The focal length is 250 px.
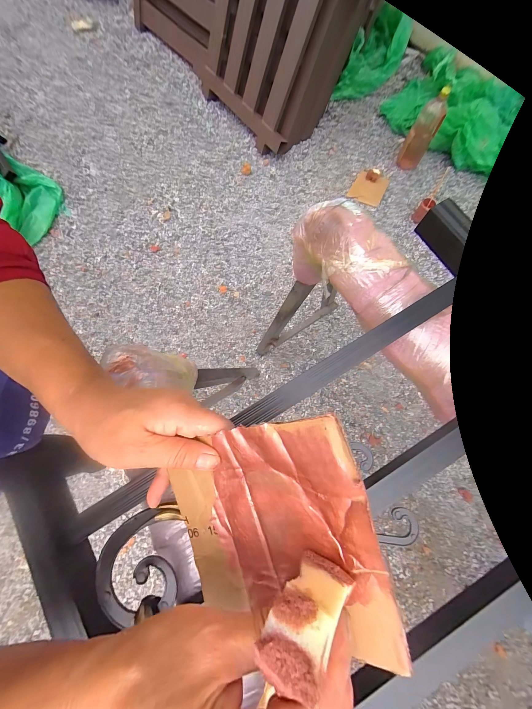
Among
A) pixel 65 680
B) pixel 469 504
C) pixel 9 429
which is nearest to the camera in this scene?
pixel 65 680

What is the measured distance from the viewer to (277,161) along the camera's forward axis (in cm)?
118.5

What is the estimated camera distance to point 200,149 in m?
1.122

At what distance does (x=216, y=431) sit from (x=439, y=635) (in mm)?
287

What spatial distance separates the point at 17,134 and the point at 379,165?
1.637 metres

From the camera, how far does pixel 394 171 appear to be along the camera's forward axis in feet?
3.950

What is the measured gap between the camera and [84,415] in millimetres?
177

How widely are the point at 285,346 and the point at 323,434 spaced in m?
0.810

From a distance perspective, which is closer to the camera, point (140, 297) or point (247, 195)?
point (140, 297)

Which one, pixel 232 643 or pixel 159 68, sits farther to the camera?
pixel 159 68

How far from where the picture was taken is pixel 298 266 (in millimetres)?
435

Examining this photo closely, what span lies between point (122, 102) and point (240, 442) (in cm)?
163.9

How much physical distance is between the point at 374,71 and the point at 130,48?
1.273m

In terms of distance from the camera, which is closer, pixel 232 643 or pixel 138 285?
pixel 232 643

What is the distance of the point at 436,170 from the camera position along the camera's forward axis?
119.7cm

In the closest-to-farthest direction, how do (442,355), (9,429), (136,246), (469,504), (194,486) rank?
(194,486), (442,355), (9,429), (469,504), (136,246)

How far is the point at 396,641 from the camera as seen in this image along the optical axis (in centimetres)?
14.1

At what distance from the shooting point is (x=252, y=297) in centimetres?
100.7

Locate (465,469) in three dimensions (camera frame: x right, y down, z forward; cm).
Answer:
(69.8, 40.2, 86.8)

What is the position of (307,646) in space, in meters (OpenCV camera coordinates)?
(0.018, 0.129, 0.109)

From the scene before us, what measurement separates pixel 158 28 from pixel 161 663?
1.992m

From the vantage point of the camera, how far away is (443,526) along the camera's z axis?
0.823 metres

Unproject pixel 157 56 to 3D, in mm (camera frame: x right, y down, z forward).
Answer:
(-497, -1362, 1131)
